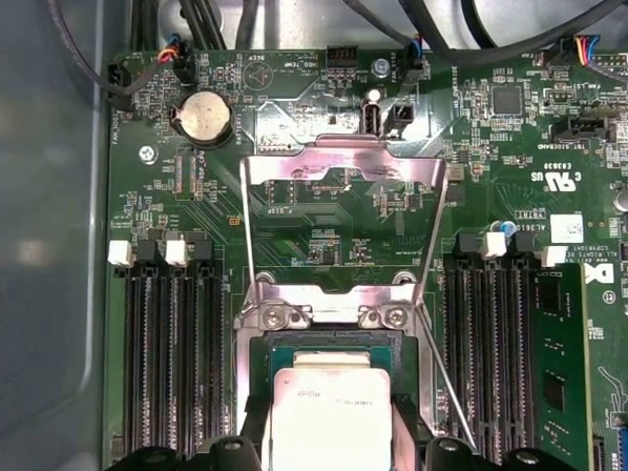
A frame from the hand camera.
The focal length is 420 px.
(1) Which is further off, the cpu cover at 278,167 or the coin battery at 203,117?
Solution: The coin battery
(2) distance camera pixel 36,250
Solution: 13 cm
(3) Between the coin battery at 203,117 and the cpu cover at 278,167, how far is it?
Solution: 6 cm
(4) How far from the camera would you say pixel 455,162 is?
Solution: 17 cm
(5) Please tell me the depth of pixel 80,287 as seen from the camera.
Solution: 15 cm
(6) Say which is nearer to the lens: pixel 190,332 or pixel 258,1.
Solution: Pixel 190,332
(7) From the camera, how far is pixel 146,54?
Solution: 17 cm
